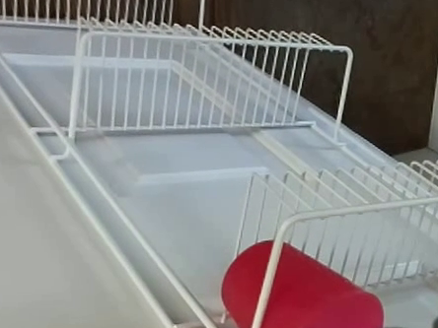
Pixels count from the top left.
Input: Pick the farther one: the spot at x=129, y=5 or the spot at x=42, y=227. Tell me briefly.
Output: Looks like the spot at x=129, y=5.
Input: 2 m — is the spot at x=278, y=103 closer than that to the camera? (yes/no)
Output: Yes.
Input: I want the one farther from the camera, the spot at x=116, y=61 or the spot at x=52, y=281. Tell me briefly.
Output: the spot at x=116, y=61
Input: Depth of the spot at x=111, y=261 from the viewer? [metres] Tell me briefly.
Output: 0.548 m or so.
